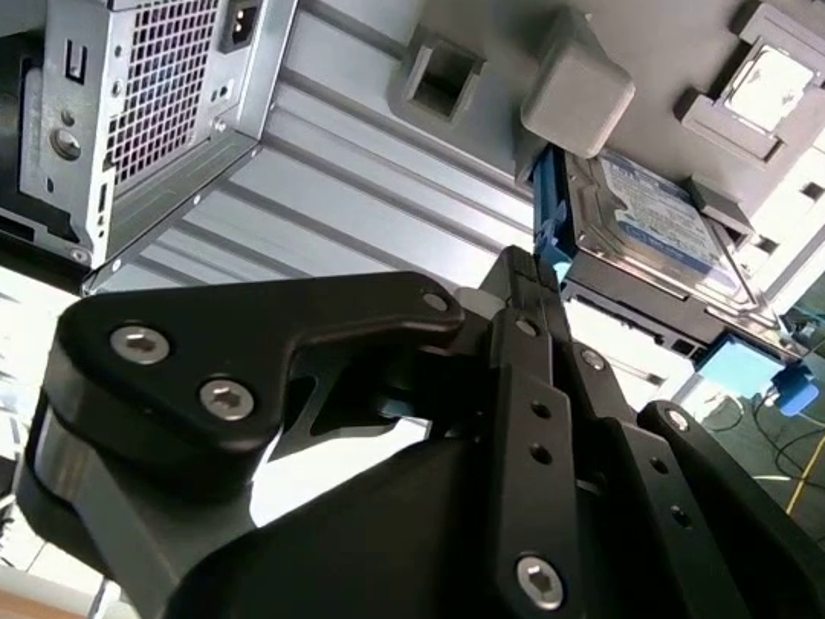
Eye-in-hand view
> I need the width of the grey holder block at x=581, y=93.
My estimate is 3.0 centimeters.
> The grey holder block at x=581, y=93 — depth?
Depth: 19.1 centimeters.
